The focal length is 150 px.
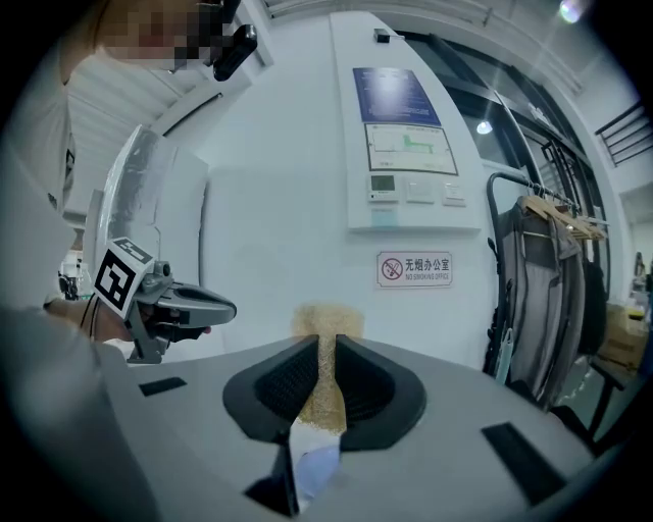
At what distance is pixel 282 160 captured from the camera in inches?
19.97

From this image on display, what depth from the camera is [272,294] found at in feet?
1.614

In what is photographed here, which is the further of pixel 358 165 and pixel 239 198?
pixel 239 198

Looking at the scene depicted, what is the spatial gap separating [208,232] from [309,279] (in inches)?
18.73

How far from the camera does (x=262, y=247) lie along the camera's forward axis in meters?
0.503

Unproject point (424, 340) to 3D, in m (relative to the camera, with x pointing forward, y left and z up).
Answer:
(0.397, -0.299, -0.246)

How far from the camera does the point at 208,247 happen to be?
0.539m

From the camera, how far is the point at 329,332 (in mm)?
109

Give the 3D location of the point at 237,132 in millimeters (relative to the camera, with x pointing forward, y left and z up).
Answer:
(553, 439, 623)

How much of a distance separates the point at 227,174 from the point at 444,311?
3.146ft

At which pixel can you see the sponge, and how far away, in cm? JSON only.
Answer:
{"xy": [328, 324], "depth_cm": 11.3}

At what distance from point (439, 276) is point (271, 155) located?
0.727 m

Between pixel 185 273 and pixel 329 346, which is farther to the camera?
pixel 185 273

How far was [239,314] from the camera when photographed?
507mm

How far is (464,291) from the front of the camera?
1.238ft

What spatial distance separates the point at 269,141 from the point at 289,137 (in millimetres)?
86

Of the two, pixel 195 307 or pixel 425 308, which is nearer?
pixel 195 307

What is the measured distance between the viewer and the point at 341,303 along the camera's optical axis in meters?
0.457
